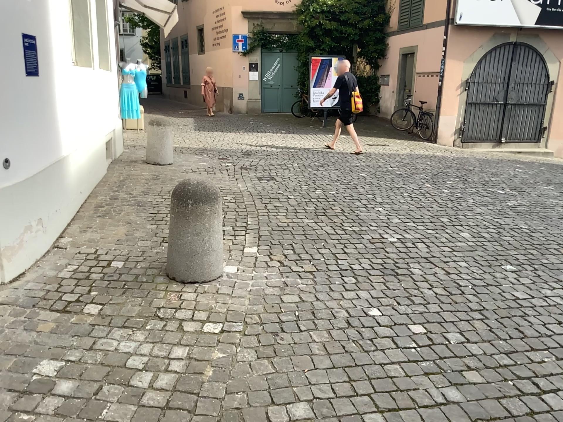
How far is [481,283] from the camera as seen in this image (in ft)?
11.3

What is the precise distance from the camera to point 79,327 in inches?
99.6

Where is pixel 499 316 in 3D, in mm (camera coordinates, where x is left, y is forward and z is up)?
(-1405, 2957, -666)

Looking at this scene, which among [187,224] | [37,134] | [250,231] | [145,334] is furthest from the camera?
[250,231]

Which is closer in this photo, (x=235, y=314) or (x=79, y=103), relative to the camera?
(x=235, y=314)

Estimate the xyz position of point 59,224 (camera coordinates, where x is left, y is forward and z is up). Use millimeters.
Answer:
(1727, 3717, -103)

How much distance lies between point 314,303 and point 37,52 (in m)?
2.64

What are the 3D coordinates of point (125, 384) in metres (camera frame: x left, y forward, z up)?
(0.68, 2.11, -0.78)

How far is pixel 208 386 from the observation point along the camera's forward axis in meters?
2.13

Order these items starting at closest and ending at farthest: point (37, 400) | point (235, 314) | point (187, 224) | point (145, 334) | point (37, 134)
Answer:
point (37, 400) → point (145, 334) → point (235, 314) → point (187, 224) → point (37, 134)

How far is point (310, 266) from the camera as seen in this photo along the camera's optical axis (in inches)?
139

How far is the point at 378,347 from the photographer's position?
2529 mm

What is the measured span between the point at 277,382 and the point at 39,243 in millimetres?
2066

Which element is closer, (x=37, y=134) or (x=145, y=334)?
(x=145, y=334)

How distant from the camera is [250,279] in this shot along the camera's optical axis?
10.6 ft

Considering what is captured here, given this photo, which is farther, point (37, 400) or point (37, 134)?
point (37, 134)

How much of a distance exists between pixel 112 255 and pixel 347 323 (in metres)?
1.83

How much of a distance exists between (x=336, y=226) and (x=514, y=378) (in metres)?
2.35

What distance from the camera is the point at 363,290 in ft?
10.5

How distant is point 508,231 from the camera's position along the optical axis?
480 cm

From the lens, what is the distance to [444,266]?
146 inches

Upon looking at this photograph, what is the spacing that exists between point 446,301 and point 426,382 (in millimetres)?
958

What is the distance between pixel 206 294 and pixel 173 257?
365 mm
